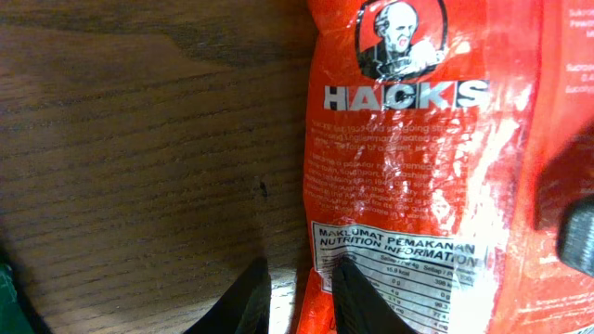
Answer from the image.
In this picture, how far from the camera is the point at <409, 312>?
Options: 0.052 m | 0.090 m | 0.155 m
0.090 m
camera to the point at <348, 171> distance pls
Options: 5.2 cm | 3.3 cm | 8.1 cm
8.1 cm
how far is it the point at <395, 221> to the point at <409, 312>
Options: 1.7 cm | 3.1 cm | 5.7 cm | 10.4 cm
3.1 cm
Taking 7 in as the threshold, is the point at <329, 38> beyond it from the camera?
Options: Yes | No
No
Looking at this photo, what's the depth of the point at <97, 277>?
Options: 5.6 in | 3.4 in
3.4 in
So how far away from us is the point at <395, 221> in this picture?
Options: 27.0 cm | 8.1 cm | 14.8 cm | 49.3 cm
8.1 cm
